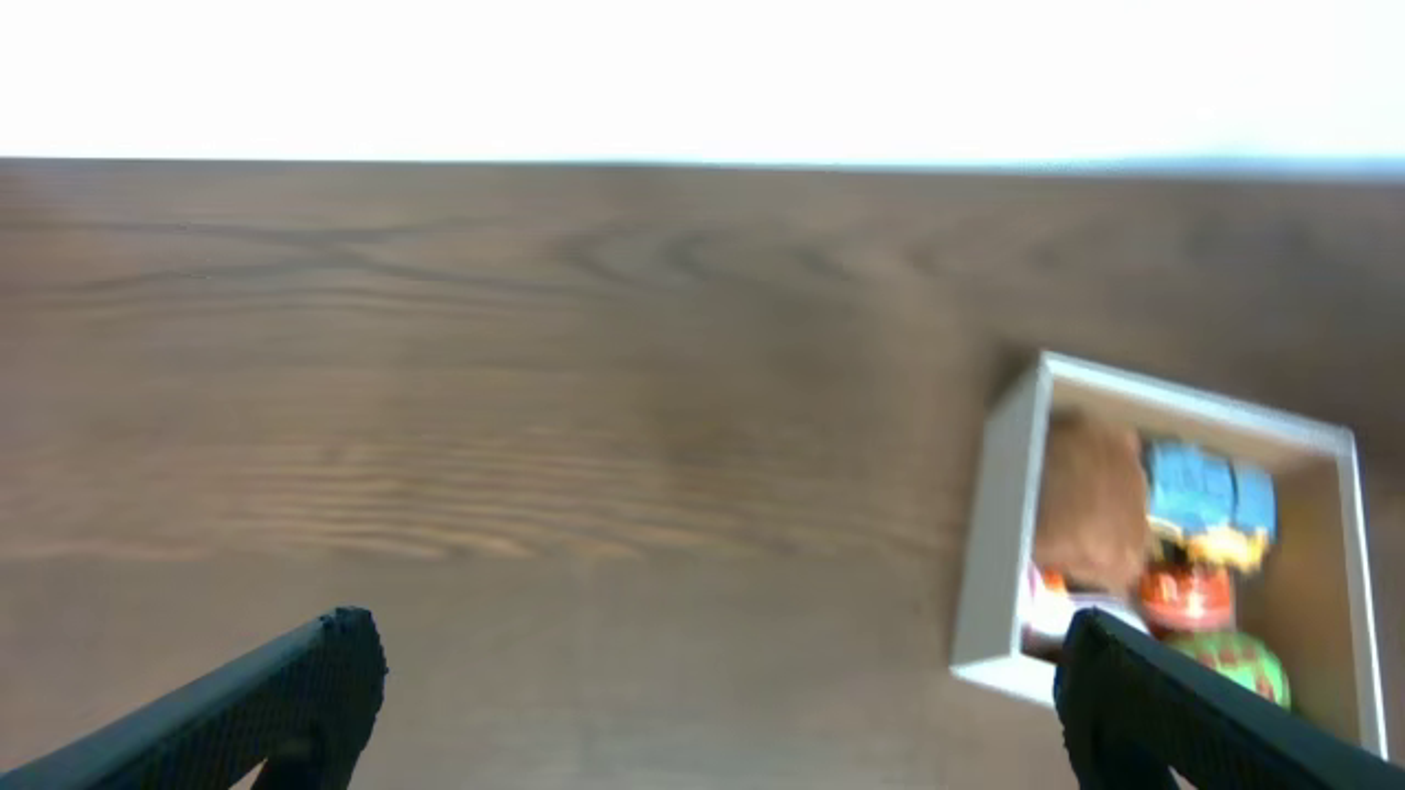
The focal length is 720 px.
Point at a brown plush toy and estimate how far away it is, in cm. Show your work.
Pixel: (1094, 529)
Opposite edges: (1086, 585), (1105, 424)
Size in pixels = √((1105 − 1086)² + (585 − 424)²) = 162 px
Actual size ≈ 10.2 cm
Depth = focal length × actual size ÷ size in pixels = 720 × 10.2 ÷ 162 = 45.3 cm
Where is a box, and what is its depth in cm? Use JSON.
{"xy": [1305, 602], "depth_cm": 41.6}
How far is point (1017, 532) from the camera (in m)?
0.409
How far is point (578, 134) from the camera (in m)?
0.612
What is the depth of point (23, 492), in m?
0.499
